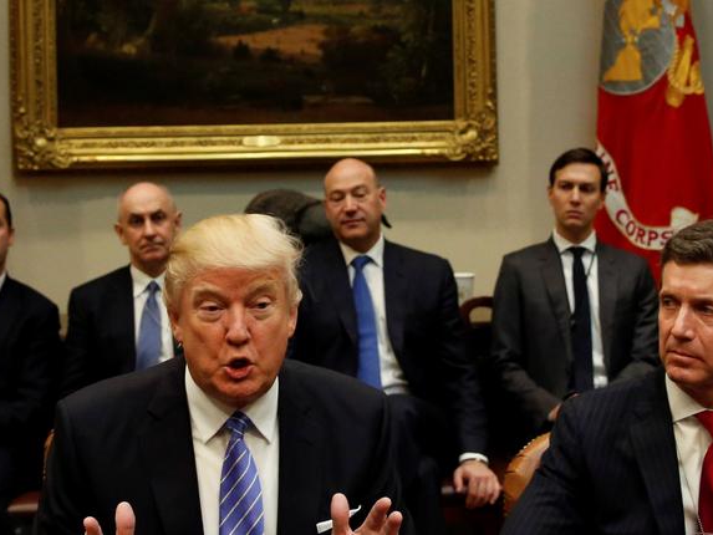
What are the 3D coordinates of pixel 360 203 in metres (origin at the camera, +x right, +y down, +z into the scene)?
(0.02, -0.28, 5.43)

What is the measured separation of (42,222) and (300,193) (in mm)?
1409

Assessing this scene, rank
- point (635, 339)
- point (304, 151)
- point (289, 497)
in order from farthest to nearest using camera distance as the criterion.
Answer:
1. point (304, 151)
2. point (635, 339)
3. point (289, 497)

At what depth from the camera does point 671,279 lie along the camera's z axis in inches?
119

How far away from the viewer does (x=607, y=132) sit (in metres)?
6.37

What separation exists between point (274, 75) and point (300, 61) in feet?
0.51

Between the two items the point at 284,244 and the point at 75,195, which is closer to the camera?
the point at 284,244

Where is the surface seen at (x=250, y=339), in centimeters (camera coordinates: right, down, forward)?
(-21, 14, 253)

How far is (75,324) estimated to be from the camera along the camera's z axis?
5496mm

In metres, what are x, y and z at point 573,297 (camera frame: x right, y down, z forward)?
(0.95, 0.13, 5.54)

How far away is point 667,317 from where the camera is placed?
303cm

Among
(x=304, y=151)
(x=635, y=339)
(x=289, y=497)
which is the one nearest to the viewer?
(x=289, y=497)

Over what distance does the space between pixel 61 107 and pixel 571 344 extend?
2852 millimetres

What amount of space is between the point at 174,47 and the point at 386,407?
13.5ft

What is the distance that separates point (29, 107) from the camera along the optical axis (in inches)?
250

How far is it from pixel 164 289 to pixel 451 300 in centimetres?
289

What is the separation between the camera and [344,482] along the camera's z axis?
8.62ft

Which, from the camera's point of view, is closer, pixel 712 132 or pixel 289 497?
pixel 289 497

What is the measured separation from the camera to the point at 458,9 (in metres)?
6.52

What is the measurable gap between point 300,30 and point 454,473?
2.56 meters

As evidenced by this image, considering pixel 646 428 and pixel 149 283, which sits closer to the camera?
pixel 646 428

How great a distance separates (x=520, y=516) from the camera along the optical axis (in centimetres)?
292

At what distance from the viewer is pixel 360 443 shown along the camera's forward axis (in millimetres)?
2672
